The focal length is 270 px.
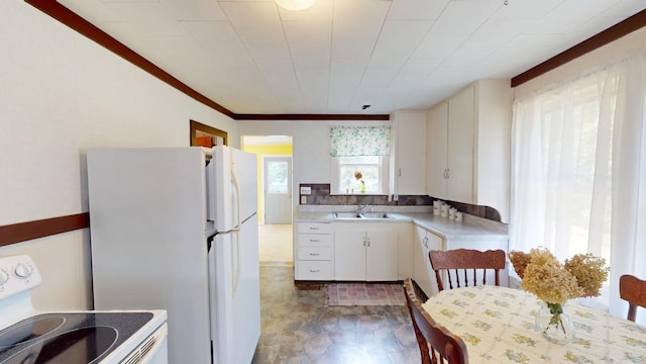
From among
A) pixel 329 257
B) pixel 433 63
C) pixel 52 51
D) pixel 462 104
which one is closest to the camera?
pixel 52 51

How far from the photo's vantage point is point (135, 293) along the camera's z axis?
1.49 metres

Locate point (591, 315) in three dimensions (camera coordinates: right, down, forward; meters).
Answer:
(1.26, 0.63, 1.25)

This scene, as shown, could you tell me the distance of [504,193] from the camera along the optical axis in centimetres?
250

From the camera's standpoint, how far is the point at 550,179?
2012 millimetres

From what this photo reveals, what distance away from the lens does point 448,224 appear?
3.04 metres

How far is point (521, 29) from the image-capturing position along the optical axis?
1603mm

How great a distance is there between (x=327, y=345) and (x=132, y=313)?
1.66 m

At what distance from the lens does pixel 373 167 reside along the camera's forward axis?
13.4 ft

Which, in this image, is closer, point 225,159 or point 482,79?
point 225,159

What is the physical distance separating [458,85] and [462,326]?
7.40 ft

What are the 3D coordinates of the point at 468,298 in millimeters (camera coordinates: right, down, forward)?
(800, 640, 1467)

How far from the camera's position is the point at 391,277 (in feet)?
11.4

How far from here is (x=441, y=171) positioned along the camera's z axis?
3.27 metres

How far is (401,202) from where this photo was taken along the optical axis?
157 inches

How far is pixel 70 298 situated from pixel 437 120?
3675 millimetres

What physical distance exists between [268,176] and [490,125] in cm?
582

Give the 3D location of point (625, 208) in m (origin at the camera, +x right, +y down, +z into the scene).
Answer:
(1.68, 0.15, 1.48)

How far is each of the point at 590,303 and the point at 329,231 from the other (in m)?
2.41

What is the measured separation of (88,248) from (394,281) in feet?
10.3

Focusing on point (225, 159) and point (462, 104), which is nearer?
point (225, 159)

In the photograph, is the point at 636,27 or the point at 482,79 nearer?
the point at 636,27

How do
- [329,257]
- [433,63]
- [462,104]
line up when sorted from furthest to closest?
[329,257] > [462,104] > [433,63]
